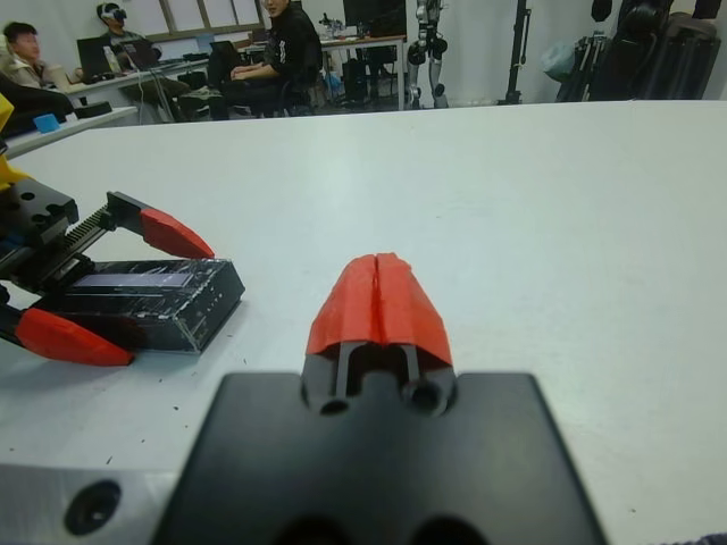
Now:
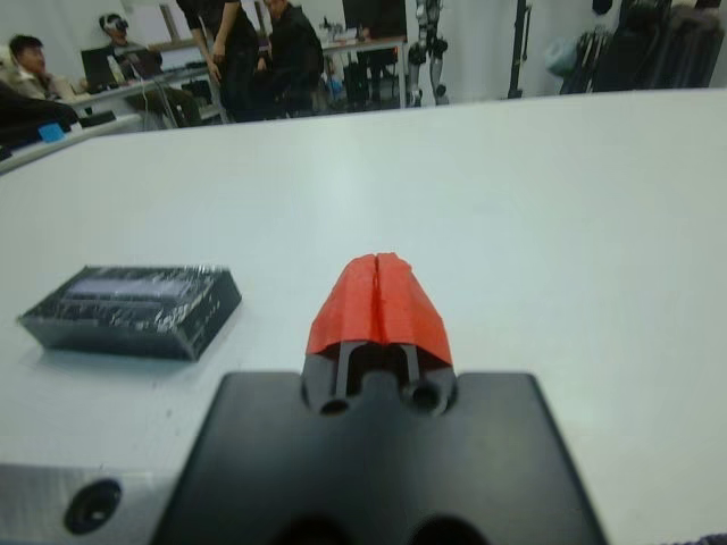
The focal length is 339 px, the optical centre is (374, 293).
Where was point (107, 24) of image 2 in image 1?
[104, 13]
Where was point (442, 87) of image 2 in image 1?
[441, 87]
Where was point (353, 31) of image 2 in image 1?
[353, 28]
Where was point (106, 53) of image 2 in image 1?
[102, 43]
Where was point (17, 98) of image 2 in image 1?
[12, 86]
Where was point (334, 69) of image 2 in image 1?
[333, 65]
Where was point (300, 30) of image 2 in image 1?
[300, 25]
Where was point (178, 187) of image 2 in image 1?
[178, 181]
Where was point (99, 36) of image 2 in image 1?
[96, 26]
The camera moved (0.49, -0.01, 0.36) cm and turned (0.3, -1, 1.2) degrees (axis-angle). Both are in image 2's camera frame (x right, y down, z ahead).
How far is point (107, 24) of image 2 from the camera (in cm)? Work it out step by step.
In image 1: (104, 13)
Lens distortion: too large to triangulate
Estimated depth ≈ 263.2 cm
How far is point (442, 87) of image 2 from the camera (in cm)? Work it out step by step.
In image 1: (441, 87)
Lens distortion: small
With the camera's turn undone = (441, 87) rotated by (-0.3, 1, -1.2) degrees = (443, 87)
Shift in x = 443 - 442 = 1 px, too small to triangulate
Estimated depth ≈ 256.2 cm
